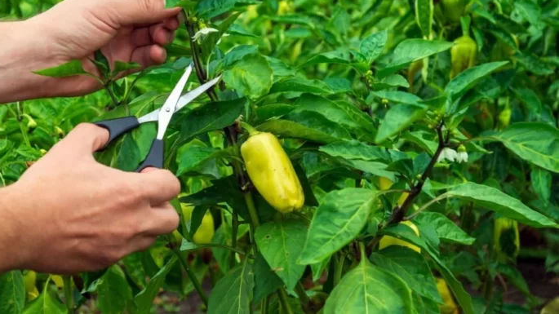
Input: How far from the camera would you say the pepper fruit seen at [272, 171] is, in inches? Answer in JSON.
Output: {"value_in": 41.3}
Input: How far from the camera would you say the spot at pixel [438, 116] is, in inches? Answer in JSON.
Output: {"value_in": 40.3}
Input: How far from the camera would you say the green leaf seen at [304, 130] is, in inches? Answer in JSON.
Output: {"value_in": 41.8}
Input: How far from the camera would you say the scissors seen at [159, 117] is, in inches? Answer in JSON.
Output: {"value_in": 43.0}
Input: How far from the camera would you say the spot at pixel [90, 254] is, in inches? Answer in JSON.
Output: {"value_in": 39.6}
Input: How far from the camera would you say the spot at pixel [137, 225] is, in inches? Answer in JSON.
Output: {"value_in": 39.8}
